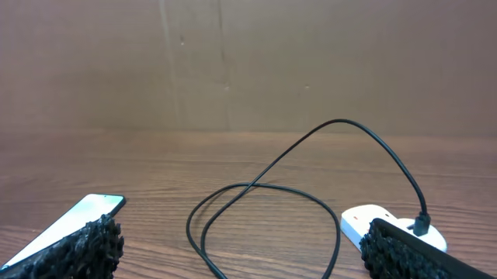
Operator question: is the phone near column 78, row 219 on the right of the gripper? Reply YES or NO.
NO.
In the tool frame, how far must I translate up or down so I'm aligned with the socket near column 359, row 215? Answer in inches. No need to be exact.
Move the gripper 6in down.
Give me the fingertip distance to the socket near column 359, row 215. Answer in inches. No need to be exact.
Around 11in, I'd say.
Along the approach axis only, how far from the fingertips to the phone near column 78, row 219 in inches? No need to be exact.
It's 8in.
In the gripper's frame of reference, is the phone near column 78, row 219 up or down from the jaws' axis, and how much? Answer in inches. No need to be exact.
It's 8in down in the gripper's frame.
